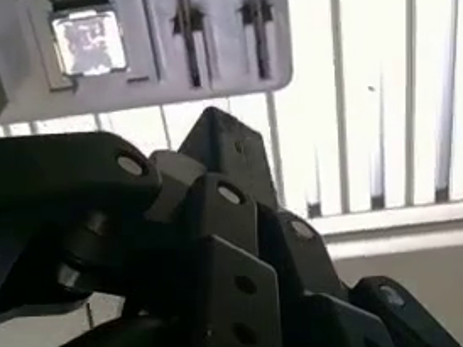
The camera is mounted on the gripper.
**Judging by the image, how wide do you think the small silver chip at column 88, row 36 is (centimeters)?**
Probably around 3.5 cm.

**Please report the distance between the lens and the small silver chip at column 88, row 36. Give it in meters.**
It's 0.344 m away.

